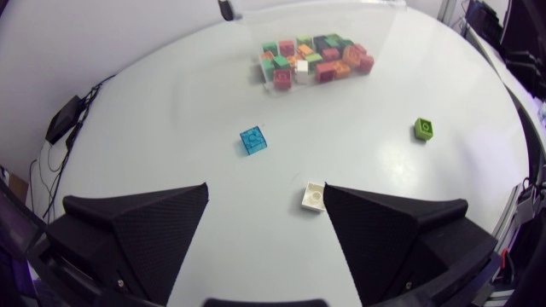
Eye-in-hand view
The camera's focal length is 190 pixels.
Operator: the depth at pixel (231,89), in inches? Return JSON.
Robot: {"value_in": 14.9}
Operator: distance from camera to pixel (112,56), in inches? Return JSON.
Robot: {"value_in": 18.9}
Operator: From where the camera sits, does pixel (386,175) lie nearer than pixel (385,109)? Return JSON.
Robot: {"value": true}
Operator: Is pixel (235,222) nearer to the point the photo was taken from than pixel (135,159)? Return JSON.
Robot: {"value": true}
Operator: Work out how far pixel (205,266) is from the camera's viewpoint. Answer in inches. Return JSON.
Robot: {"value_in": 8.7}
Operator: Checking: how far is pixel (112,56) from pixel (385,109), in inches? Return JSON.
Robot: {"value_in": 32.3}
